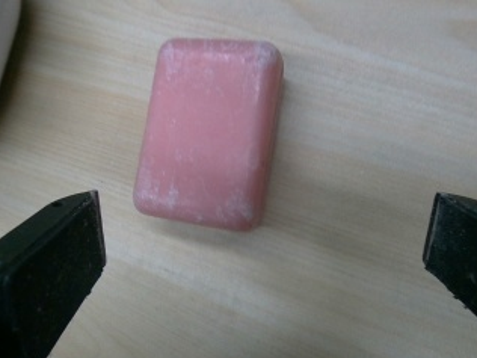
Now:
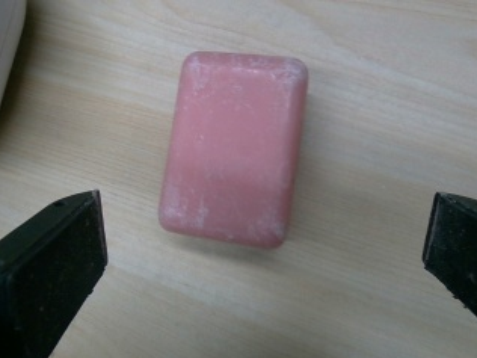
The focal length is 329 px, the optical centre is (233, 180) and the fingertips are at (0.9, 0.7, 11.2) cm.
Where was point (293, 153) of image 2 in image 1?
[263, 135]
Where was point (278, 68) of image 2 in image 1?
[248, 52]
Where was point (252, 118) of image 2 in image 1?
[222, 101]
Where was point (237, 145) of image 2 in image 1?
[207, 128]
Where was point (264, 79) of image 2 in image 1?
[234, 62]
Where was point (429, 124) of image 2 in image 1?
[410, 108]
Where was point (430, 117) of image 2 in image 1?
[411, 100]
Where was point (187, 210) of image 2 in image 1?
[159, 192]
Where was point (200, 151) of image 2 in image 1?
[171, 135]
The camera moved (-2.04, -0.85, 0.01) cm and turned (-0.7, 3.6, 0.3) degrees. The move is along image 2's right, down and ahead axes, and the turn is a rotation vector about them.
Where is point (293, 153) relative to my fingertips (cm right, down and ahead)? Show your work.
Match in image 1: (263, 135)
Lens distortion: small
With the camera's turn undone = (263, 135) rotated by (0.7, -3.6, -0.3) degrees = (242, 131)
Parallax in x = 242 - 293 = -51 px
Pixels from centre = 242 - 233 = 9 px
Depth = (focal length × move right - pixels from centre × move ahead) / parallax = (329 × (-2.04) - 9 × 0.01) / (-51) = (-671.16 - 0.09) / (-51) = -671.25 / (-51) = 13.2 cm
Right of the camera = (x - centre x) × depth / focal length = (293 - 233) × 13.2 / 329 = 2.4 cm
Down from the camera = (y - centre y) × depth / focal length = (153 - 180) × 13.2 / 329 = -1.1 cm
Offset = (right, down, depth) - fingertips = (2.4, -1.1, 13.2) - (0.9, 0.7, 11.2) = (1.5, -1.8, 2.0) cm
Between the fingers? no
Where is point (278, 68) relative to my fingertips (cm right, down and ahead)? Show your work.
Match in image 1: (248, 52)
Lens distortion: small
With the camera's turn undone = (248, 52) rotated by (0.7, -3.6, -0.3) degrees = (227, 47)
Parallax in x = 227 - 278 = -51 px
Pixels from centre = 227 - 233 = -6 px
Depth = (focal length × move right - pixels from centre × move ahead) / parallax = (329 × (-2.04) - (-6) × 0.01) / (-51) = (-671.16 - (-0.06)) / (-51) = -671.1 / (-51) = 13.2 cm
Right of the camera = (x - centre x) × depth / focal length = (278 - 233) × 13.2 / 329 = 1.8 cm
Down from the camera = (y - centre y) × depth / focal length = (68 - 180) × 13.2 / 329 = -4.5 cm
Offset = (right, down, depth) - fingertips = (1.8, -4.5, 13.2) - (0.9, 0.7, 11.2) = (0.9, -5.2, 2.0) cm
Between the fingers? no
